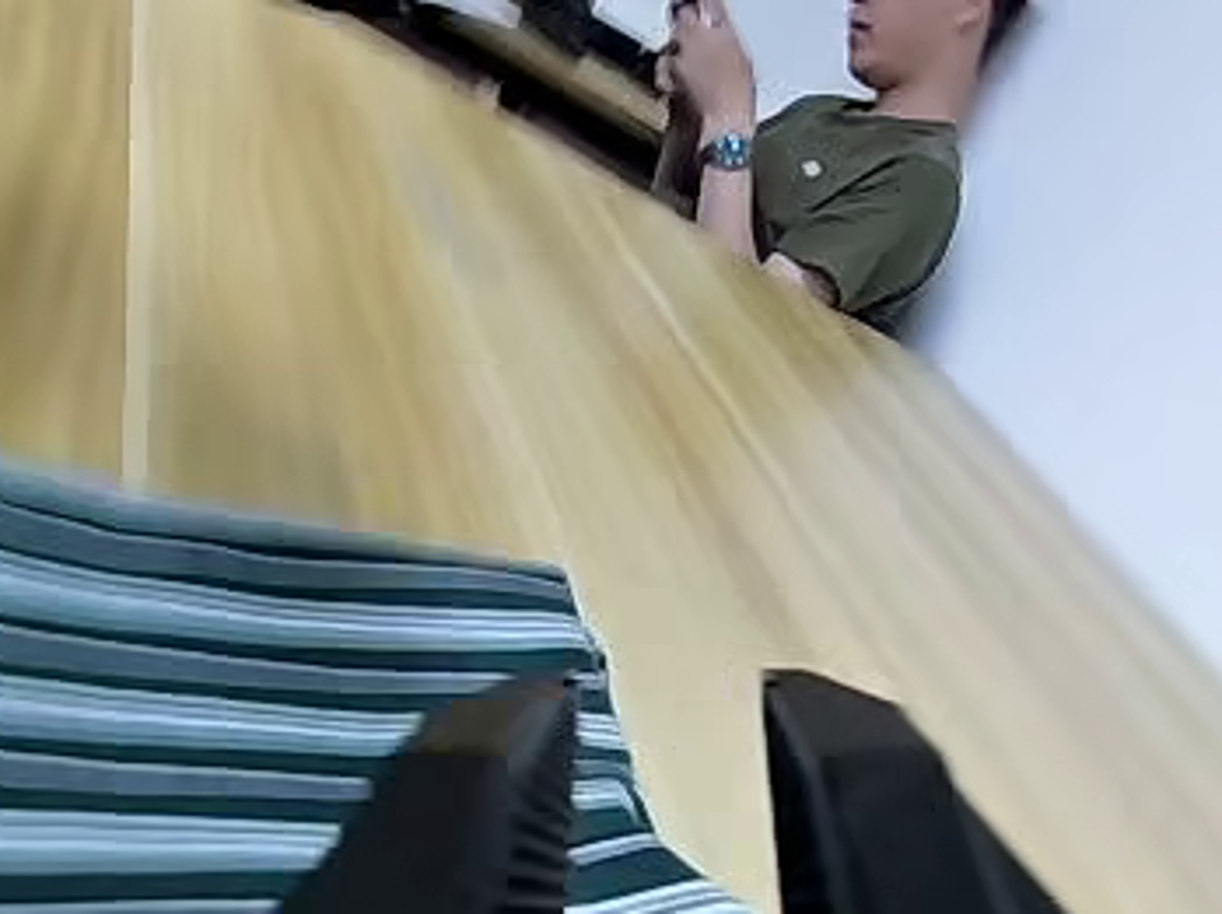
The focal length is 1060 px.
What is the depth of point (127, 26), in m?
0.576
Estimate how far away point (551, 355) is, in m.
0.574
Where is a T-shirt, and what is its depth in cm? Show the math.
Position in the image: (859, 190)
Edge pixels: (755, 186), (949, 235)
Size in pixels = √((949 − 755)² + (235 − 186)²) = 200 px
Physical size ≈ 22.4 cm
Depth = focal length × physical size ÷ size in pixels = 1060 × 22.4 ÷ 200 = 118.7 cm
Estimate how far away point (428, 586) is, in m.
0.346
